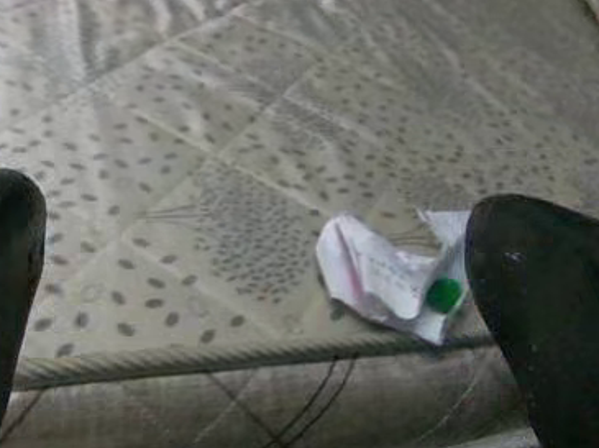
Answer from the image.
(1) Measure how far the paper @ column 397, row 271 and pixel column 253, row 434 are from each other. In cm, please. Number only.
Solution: 10.6
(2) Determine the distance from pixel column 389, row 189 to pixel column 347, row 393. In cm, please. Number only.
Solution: 15.5
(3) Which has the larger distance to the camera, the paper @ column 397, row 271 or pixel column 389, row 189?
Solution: pixel column 389, row 189
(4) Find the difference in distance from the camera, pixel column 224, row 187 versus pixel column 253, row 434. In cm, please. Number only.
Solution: 7.7
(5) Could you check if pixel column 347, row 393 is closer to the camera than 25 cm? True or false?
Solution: False.
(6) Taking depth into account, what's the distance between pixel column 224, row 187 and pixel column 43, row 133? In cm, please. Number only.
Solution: 10.9
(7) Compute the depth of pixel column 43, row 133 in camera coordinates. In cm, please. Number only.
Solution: 37.0
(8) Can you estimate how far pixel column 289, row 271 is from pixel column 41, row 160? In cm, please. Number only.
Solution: 14.8
